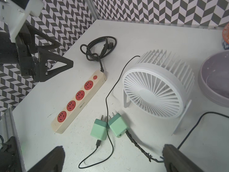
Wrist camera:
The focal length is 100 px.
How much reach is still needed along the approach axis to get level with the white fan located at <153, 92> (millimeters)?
102
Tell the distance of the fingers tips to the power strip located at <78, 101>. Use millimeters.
278
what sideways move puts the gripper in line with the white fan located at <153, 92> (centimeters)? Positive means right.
8.3
